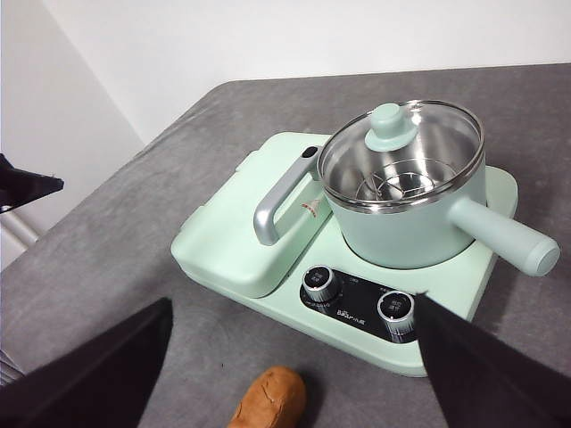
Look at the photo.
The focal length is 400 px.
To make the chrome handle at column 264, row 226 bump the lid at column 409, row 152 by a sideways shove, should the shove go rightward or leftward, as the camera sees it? Rightward
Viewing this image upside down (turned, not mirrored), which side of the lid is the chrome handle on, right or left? Right
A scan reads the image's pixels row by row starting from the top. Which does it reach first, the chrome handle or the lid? The lid
